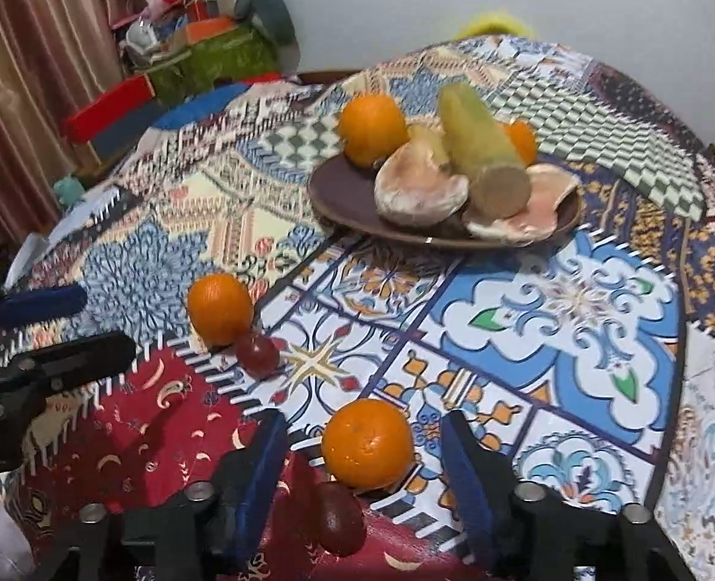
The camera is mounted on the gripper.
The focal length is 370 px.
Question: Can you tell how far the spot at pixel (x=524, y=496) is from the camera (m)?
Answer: 0.068m

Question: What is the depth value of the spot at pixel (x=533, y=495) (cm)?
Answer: 6.8cm

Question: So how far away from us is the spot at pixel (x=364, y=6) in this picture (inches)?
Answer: 46.5in

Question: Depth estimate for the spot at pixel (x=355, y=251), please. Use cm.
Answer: 22.6cm

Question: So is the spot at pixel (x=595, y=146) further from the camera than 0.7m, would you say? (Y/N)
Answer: N

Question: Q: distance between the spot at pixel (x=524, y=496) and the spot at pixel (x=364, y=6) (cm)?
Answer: 162.4cm

